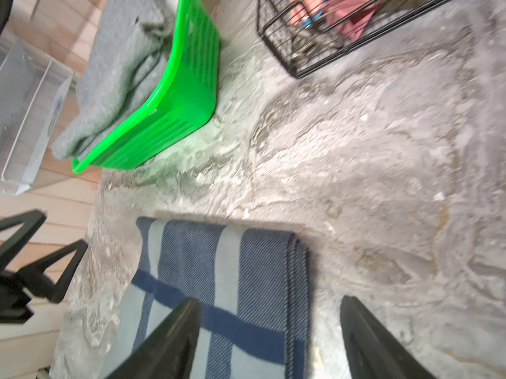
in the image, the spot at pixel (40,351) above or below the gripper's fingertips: Below.
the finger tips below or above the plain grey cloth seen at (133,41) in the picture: Below.
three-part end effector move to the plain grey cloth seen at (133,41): 7 inches to the left / 5 inches up / 10 inches forward.
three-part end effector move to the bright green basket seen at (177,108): 5 inches to the left / 2 inches up / 10 inches forward.
